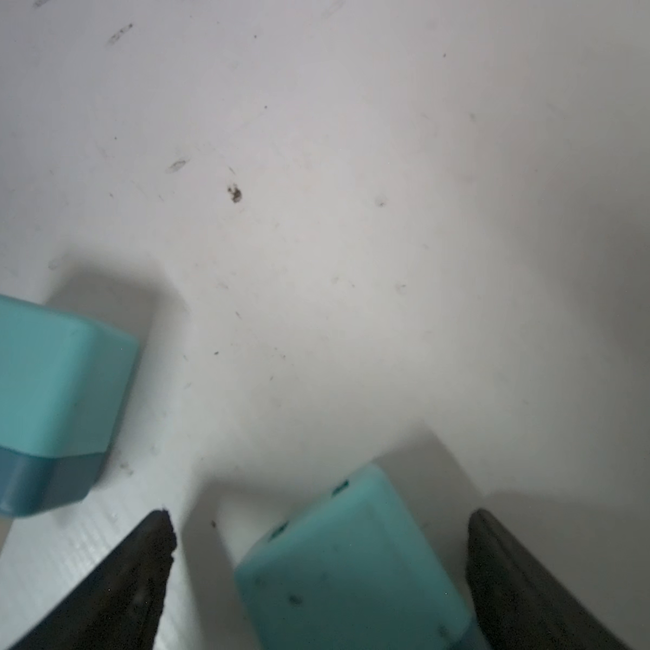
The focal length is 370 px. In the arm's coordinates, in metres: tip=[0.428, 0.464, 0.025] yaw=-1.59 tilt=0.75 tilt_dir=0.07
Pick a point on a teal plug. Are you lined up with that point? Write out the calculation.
Teal plug: pixel (352, 567)
Spot straight below the gripper: (314, 527)
Gap right in the image ≈ 0.009 m
Gap up in the image ≈ -0.003 m
Image right, in the arm's axes = (cos(yaw), sin(yaw)) = (cos(-1.59), sin(-1.59)) = (-0.019, -1.000)
Image up, in the arm's axes = (-sin(yaw), cos(yaw)) = (1.000, -0.019)
Move = gap right × image right + gap up × image up = 0.009 × (-0.019, -1.000) + (-0.003) × (1.000, -0.019) = (-0.003, -0.009) m
New position = tip + move = (0.428, 0.464) + (-0.003, -0.009) = (0.425, 0.455) m
Length of the move = √((-0.003)² + (-0.009)²) = 0.009 m
Lined up (within 0.02 m)? 0.009 < 0.02, so yes
